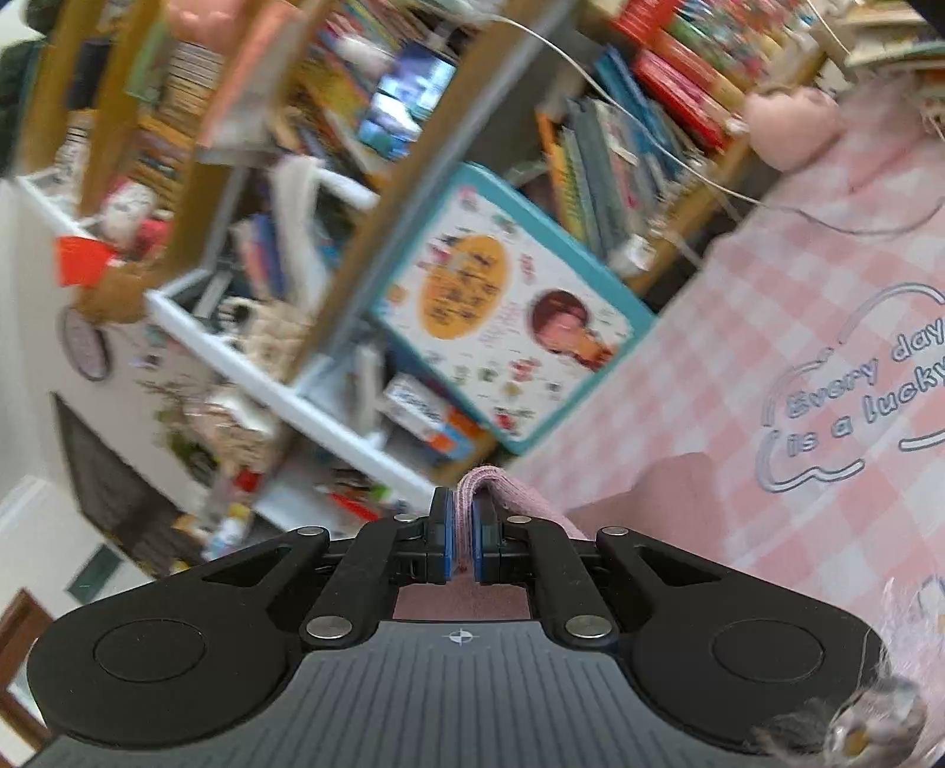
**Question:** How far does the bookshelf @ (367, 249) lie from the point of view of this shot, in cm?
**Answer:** 52.6 centimeters.

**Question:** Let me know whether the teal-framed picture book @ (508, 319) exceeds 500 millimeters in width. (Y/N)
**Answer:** N.

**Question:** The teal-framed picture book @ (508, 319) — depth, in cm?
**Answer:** 51.4 centimeters.

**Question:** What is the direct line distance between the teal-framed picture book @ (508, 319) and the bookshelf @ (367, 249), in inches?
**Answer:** 7.8 inches.

